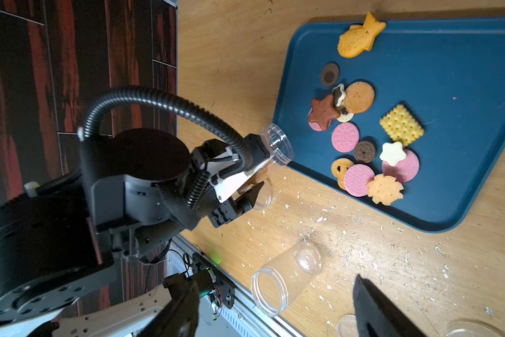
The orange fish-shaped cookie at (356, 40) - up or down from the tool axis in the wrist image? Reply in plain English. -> Nudge it up.
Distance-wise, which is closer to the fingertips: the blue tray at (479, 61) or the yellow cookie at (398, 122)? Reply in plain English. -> The yellow cookie sits closer.
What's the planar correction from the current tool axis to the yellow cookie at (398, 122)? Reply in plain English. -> You'd move 15.8 centimetres right and 3.2 centimetres up.
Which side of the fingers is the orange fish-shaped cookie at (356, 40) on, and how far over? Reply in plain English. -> About 10.9 centimetres right.
